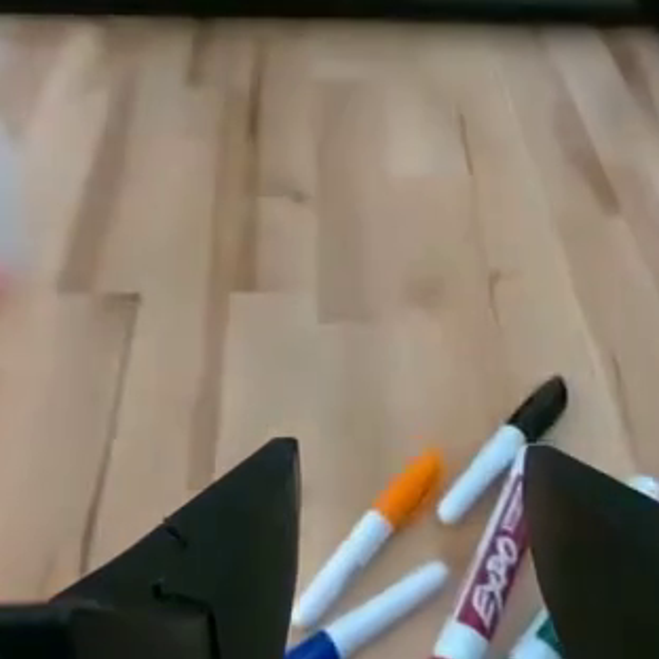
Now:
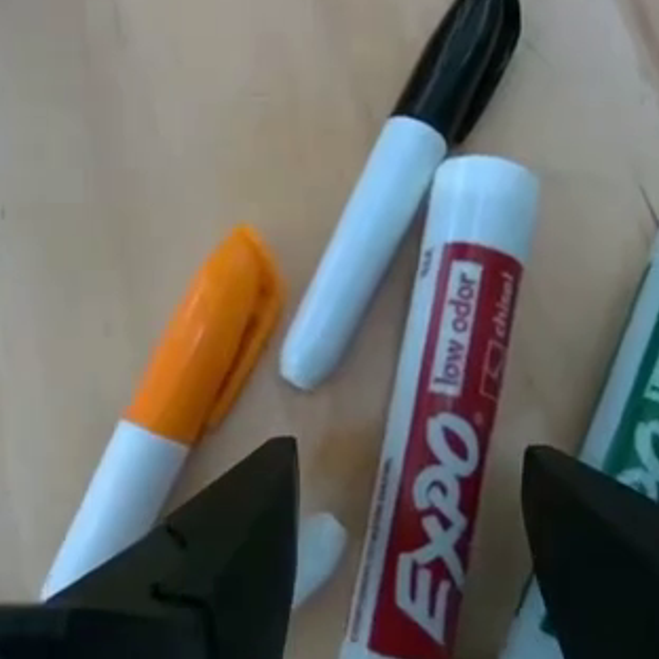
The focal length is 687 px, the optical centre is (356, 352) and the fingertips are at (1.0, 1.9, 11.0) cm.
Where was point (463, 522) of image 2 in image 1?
[506, 581]
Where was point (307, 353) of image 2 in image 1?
[449, 511]
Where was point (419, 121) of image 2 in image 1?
[516, 429]
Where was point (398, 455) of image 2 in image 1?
[484, 548]
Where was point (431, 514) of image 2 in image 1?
[493, 573]
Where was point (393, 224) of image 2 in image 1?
[498, 465]
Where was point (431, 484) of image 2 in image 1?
[495, 562]
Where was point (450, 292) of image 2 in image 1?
[517, 492]
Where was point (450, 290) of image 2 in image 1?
[517, 491]
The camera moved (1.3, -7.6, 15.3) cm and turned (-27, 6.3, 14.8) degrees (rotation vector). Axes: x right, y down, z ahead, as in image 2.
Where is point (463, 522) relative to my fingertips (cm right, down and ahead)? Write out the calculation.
Same point in image 1: (506, 581)
Lens distortion: small
Corrected for the turn = (506, 581) rotated by (27, -6.3, -14.8) degrees = (434, 217)
Parallax in y = 217 - 522 = -305 px
Pixels from centre = 217 - 352 = -135 px
Depth = (focal length · move down - pixels from centre · move ahead) / parallax = (687 · (-7.6) - (-135) · 15.3) / (-305) = (-5221.2 - (-2065.5)) / (-305) = -3155.7 / (-305) = 10.3 cm
Right of the camera = (x - centre x) · depth / focal length = (463 - 356) · 10.3 / 687 = 1.6 cm
Down from the camera = (y - centre y) · depth / focal length = (522 - 352) · 10.3 / 687 = 2.5 cm
From the fingertips = (right, down, depth) - fingertips = (1.6, 2.5, 10.3) - (1.0, 1.9, 11.0) = (0.6, 0.6, -0.7) cm
Would the fingertips close on that exact spot? yes
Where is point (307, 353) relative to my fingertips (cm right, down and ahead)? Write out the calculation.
Same point in image 1: (449, 511)
Lens distortion: small
Corrected for the turn = (449, 511) rotated by (27, -6.3, -14.8) degrees = (368, 165)
Parallax in y = 165 - 353 = -188 px
Pixels from centre = 165 - 352 = -187 px
Depth = (focal length · move down - pixels from centre · move ahead) / parallax = (687 · (-7.6) - (-187) · 15.3) / (-188) = (-5221.2 - (-2861.1)) / (-188) = -2360.1 / (-188) = 12.6 cm
Right of the camera = (x - centre x) · depth / focal length = (307 - 356) · 12.6 / 687 = -0.9 cm
Down from the camera = (y - centre y) · depth / focal length = (353 - 352) · 12.6 / 687 = 0.0 cm
From the fingertips = (right, down, depth) - fingertips = (-0.9, 0.0, 12.6) - (1.0, 1.9, 11.0) = (-1.9, -1.9, 1.6) cm
Would the fingertips close on that exact spot? no
